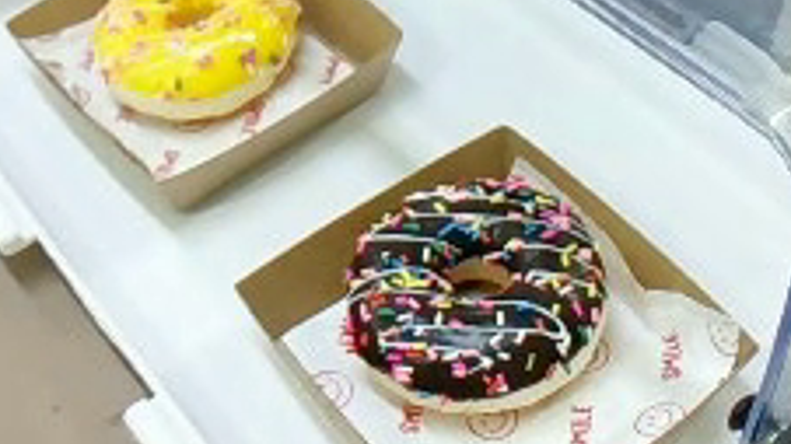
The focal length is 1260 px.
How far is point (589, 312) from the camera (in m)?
0.430
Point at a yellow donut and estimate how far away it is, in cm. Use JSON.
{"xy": [201, 29], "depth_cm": 55.5}
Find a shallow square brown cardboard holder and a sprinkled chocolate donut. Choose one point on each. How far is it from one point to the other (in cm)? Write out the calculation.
Shallow square brown cardboard holder: pixel (341, 19), depth ≈ 56.3 cm
Sprinkled chocolate donut: pixel (474, 284), depth ≈ 44.1 cm
Gap in the image plane ≈ 11.3 cm
Depth gap = 56.3 − 44.1 = 12.2 cm
Total distance = √(gap in the image plane² + depth gap²) = √(11.3² + 12.2²) = 16.6 cm
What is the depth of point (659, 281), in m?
0.448
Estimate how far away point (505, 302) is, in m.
0.437
